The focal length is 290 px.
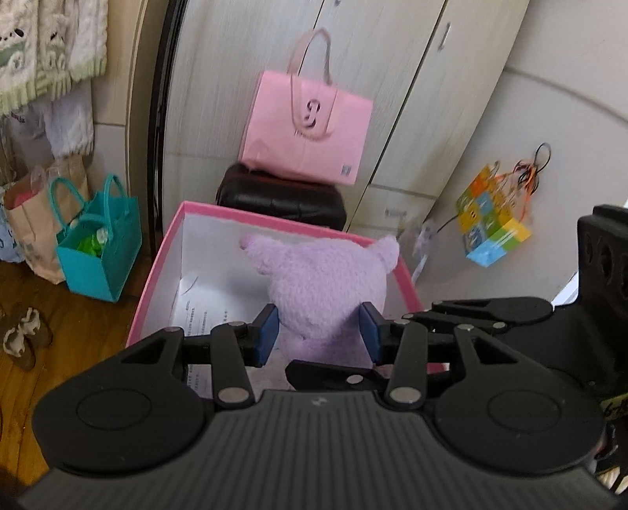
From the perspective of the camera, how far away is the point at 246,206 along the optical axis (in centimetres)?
71.6

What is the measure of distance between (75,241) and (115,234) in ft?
0.47

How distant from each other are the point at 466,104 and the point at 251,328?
1.07 m

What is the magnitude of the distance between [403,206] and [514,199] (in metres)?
0.48

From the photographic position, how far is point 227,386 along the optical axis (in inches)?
2.45

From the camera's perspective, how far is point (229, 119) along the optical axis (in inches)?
29.78

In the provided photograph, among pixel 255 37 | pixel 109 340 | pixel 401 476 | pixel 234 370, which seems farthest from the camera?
pixel 109 340

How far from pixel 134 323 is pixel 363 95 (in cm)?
85.1

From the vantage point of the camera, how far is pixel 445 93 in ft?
2.70

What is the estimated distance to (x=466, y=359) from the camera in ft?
0.23

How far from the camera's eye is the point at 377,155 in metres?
0.95

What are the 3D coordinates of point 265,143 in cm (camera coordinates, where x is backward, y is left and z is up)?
(-69.6, 12.9, 24.6)

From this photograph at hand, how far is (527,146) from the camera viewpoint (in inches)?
28.80

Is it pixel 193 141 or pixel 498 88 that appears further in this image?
pixel 498 88

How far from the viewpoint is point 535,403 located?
0.05m

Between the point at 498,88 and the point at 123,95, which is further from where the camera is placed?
the point at 498,88

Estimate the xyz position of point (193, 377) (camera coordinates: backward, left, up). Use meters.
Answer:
(-0.211, 0.104, -0.113)
